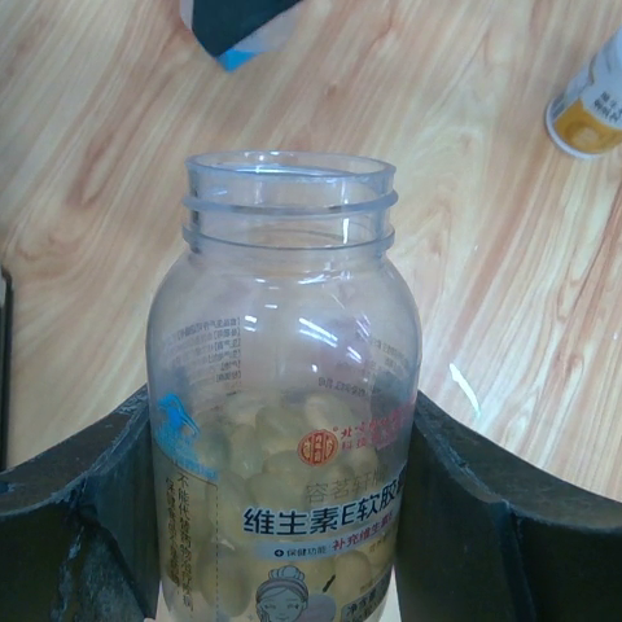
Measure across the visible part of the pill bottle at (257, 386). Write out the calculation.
Physical size: about 4.7 cm
Endpoints: (148, 386), (416, 386)
Apparent size = 416 - 148 = 268 px
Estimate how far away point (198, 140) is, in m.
0.340
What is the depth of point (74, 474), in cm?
8.0
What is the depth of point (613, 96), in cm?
30.4
